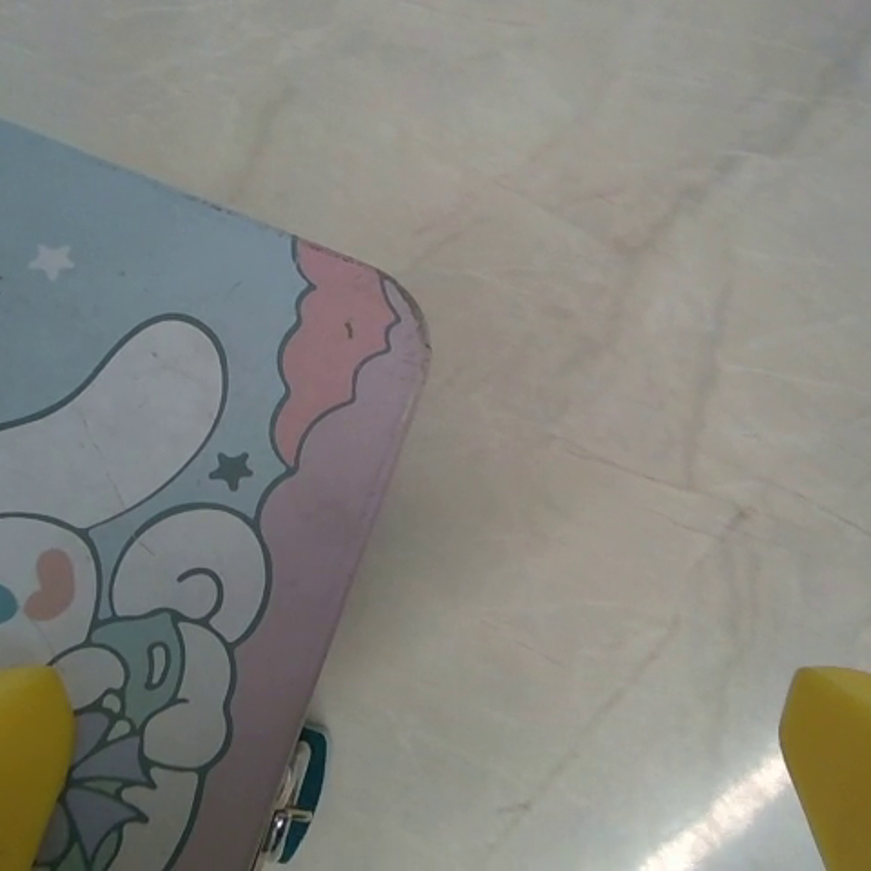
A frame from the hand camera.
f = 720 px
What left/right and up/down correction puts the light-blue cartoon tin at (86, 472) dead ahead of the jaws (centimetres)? Left 4.7cm, then up 2.5cm.
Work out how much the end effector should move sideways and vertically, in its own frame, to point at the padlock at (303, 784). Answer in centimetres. Left 2.8cm, then down 7.2cm.
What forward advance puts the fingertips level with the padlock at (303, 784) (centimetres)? About 4.5cm.
